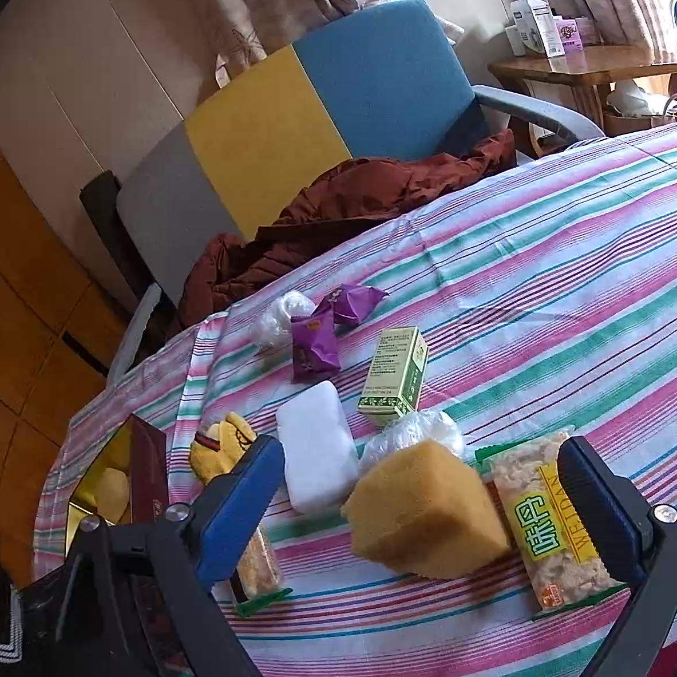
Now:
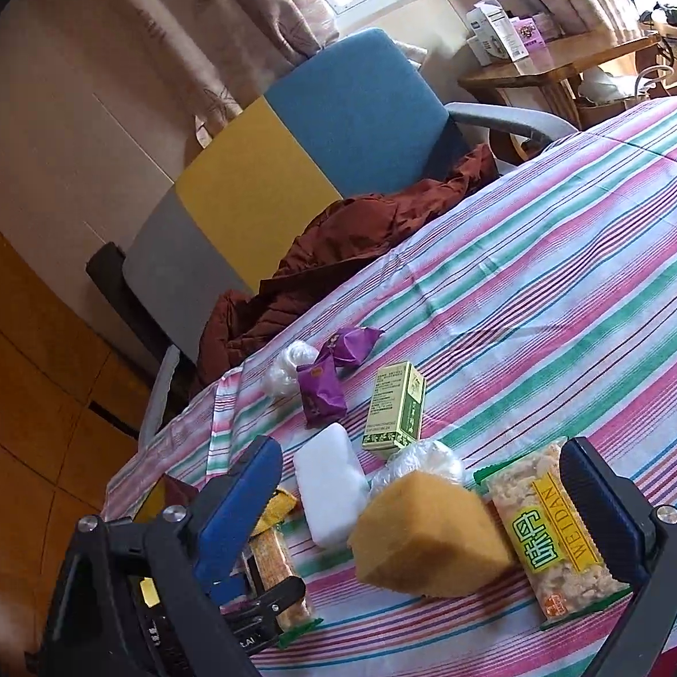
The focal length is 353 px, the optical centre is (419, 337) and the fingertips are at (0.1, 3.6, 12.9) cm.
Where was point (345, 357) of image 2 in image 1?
[347, 313]
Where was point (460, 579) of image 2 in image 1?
[455, 560]
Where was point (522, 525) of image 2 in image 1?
[525, 509]
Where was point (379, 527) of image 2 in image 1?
[381, 496]
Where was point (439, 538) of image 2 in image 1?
[451, 515]
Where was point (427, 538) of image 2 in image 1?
[441, 513]
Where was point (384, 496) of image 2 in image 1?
[387, 464]
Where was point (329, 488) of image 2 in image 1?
[316, 450]
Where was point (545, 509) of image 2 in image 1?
[550, 495]
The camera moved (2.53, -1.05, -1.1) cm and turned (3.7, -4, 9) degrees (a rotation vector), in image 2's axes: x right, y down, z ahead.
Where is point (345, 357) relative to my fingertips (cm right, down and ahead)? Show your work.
Match in image 1: (347, 313)
Lens distortion: small
Without the rotation = (347, 313) rotated by (-3.7, 4, -9) degrees = (371, 345)
Parallax in x = 371 − 345 = 26 px
Pixels from centre = 371 − 419 = -48 px
Depth = (focal length × move right − pixels from centre × move ahead) ÷ parallax = (353 × 2.53 − (-48) × (-1.1)) ÷ 26 = (893.09 − 52.8) ÷ 26 = 840.29 ÷ 26 = 32.3 cm
Right of the camera = (x − centre x) × depth ÷ focal length = (345 − 419) × 32.3 ÷ 353 = -6.8 cm
Down from the camera = (y − centre y) × depth ÷ focal length = (357 − 337) × 32.3 ÷ 353 = 1.8 cm
Offset = (right, down, depth) − fingertips = (-6.8, 1.8, 32.3) − (0.1, 3.6, 12.9) = (-6.9, -1.8, 19.4) cm
Is that point where the fingertips would close? no
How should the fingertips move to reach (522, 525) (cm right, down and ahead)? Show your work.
Match in image 1: (525, 509)
Lens distortion: large, but it has little effect on this depth
Without the rotation = (525, 509) rotated by (-3.7, 4, -9) degrees = (586, 521)
Parallax in x = 586 − 522 = 64 px
Pixels from centre = 586 − 419 = 167 px
Depth = (focal length × move right − pixels from centre × move ahead) ÷ parallax = (353 × 2.53 − 167 × (-1.1)) ÷ 64 = (893.09 − (-183.7)) ÷ 64 = 1076.79 ÷ 64 = 16.8 cm
Right of the camera ≈ 5.6 cm
Down from the camera ≈ 10.2 cm
Offset = (right, down, depth) − fingertips = (5.6, 10.2, 16.8) − (0.1, 3.6, 12.9) = (5.5, 6.6, 3.9) cm
Is that point where the fingertips would close? no
